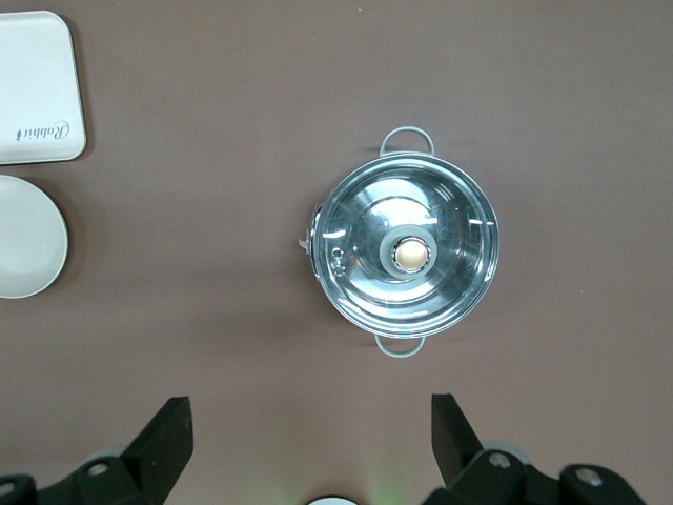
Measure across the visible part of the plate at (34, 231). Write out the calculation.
Actual size ≈ 17.8 cm
Opposite edges: (34, 185), (34, 294)
Apparent size = 294 - 185 = 109 px
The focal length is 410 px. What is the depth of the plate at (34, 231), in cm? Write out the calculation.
Depth = focal length · actual size / apparent size = 410 · 17.8 / 109 = 67.0 cm
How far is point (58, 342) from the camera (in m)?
0.697
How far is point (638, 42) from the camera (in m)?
0.602
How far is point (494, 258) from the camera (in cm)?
55.3
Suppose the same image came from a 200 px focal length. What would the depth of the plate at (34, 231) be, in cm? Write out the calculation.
Depth = focal length · actual size / apparent size = 200 · 17.8 / 109 = 32.7 cm
